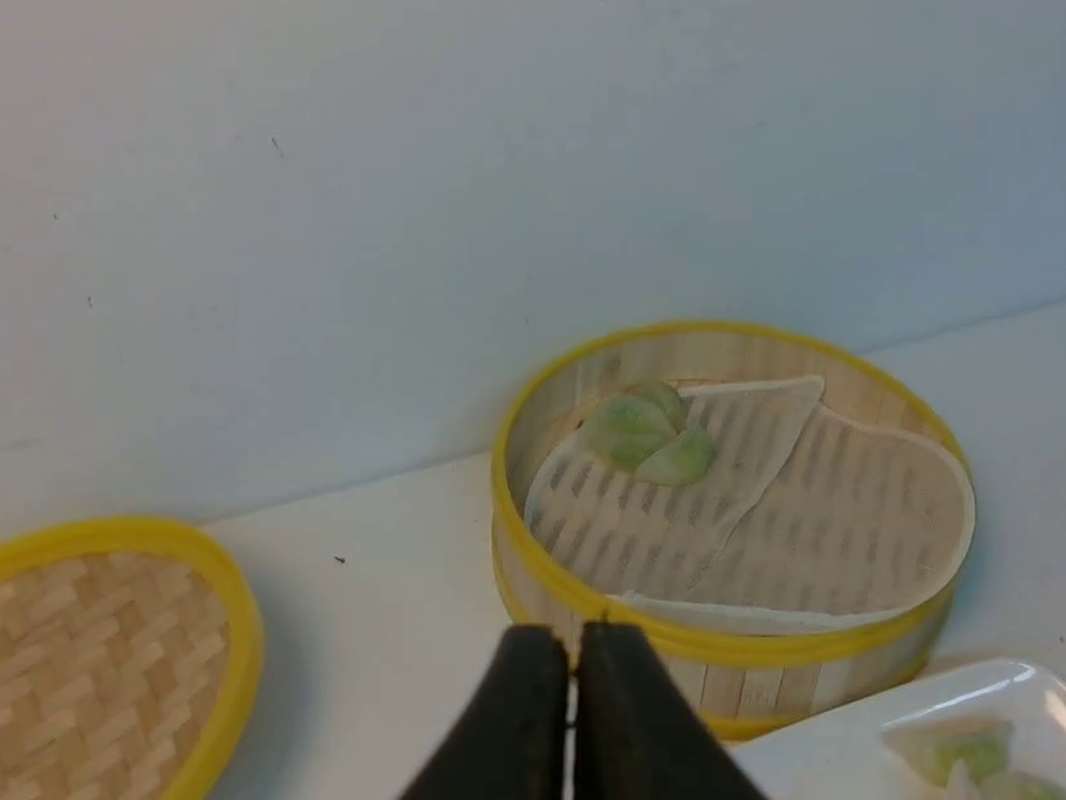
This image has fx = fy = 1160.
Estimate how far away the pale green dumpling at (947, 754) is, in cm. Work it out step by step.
Actual span ~ 5.2 cm
Endpoints: (904, 760), (1009, 747)
Apparent span = sqrt((1009 - 904)**2 + (760 - 747)**2) = 106 px
Distance = focal length * actual span / apparent span = 1160 * 5.2 / 106 = 56.9 cm
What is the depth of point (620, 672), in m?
0.102
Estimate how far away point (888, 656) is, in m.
0.578
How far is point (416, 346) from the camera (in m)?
0.679
